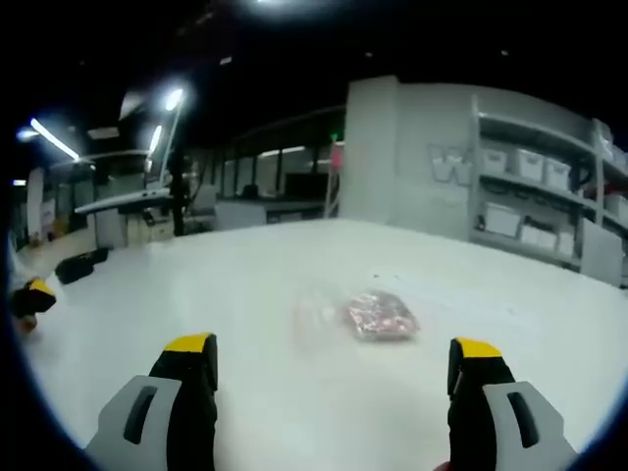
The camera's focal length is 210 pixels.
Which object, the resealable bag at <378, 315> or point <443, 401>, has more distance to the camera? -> the resealable bag at <378, 315>
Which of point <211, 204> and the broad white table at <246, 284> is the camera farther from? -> point <211, 204>
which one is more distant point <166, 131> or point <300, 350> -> point <166, 131>
